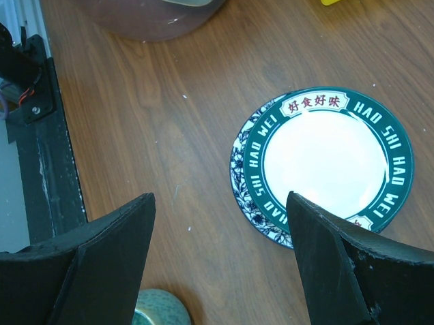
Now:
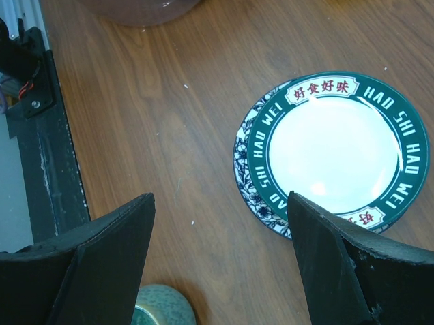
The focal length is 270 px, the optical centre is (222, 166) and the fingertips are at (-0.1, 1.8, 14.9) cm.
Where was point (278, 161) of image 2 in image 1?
[272, 171]
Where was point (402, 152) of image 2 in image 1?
[389, 164]
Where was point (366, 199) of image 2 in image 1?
[355, 208]
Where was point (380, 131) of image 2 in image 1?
[369, 143]
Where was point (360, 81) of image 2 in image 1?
[350, 96]
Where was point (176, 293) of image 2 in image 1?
[172, 298]
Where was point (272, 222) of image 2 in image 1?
[266, 229]
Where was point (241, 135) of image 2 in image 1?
[238, 145]
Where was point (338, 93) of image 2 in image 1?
[330, 107]
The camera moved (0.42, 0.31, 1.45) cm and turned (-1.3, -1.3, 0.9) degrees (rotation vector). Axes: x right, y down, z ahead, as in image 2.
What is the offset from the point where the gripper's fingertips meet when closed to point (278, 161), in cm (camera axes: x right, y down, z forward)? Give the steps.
In image 1: (272, 171)
Lens distortion: small
Corrected for the turn = (272, 171) rotated by (1.3, 1.3, -0.9) degrees = (278, 164)
Disparity in y = 164 - 161 = 3 px, too small to triangulate
Estimated depth ≈ 34.1 cm
Right of the camera = (x - centre x) * depth / focal length = (278 - 222) * 34.1 / 270 = 7.1 cm
Down from the camera = (y - centre y) * depth / focal length = (161 - 166) * 34.1 / 270 = -0.6 cm
From the fingertips = (right, down, depth) - fingertips = (7.1, -0.6, 34.1) - (-0.1, 1.8, 14.9) = (7.2, -2.4, 19.2) cm
Would the fingertips close on that exact spot? no
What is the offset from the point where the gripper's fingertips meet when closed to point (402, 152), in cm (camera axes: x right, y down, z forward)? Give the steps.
In image 1: (389, 164)
Lens distortion: small
Corrected for the turn = (389, 164) rotated by (1.3, 1.3, -0.9) degrees = (398, 155)
Disparity in x = 398 - 402 = -4 px, too small to triangulate
Estimated depth ≈ 30.0 cm
Right of the camera ≈ 20.4 cm
Down from the camera ≈ -1.6 cm
From the fingertips = (right, down, depth) - fingertips = (20.4, -1.6, 30.0) - (-0.1, 1.8, 14.9) = (20.5, -3.4, 15.1) cm
Would the fingertips close on that exact spot? no
